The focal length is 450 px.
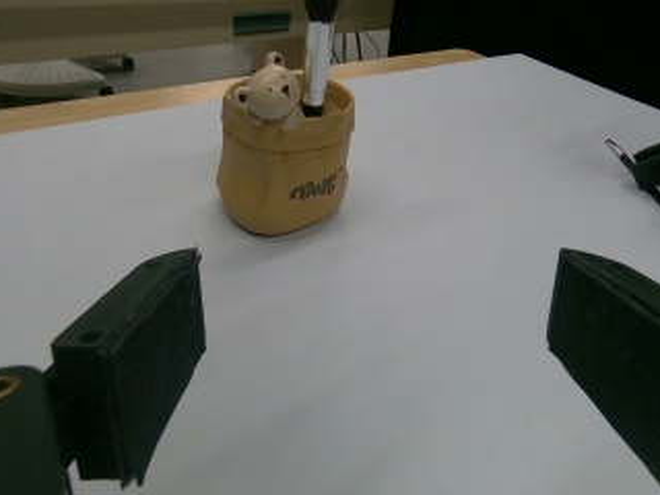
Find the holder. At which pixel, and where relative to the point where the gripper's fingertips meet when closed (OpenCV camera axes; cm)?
(287, 170), offset (-3.4, -5.1, 14.1)

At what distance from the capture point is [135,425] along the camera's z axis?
0.069 metres

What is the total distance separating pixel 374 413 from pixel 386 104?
13.94 inches

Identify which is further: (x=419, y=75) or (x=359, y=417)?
(x=419, y=75)

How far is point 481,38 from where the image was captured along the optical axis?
1.469 metres

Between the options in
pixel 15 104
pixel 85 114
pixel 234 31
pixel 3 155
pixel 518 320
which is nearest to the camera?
pixel 518 320

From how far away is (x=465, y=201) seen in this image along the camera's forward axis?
340 millimetres

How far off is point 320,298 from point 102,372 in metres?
0.189

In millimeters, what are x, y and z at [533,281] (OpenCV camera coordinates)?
(126, 21, 277)

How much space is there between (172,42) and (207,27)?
0.121 metres

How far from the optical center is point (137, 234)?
27.5cm

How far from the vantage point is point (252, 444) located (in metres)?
0.183

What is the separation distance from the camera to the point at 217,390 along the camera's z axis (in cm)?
20.0

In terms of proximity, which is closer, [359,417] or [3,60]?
[359,417]

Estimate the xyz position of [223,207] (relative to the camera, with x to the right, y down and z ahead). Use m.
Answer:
(-0.072, -0.027, 0.304)

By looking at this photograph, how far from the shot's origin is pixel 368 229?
0.988 feet

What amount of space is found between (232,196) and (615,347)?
227 mm

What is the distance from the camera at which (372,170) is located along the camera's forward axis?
362 mm
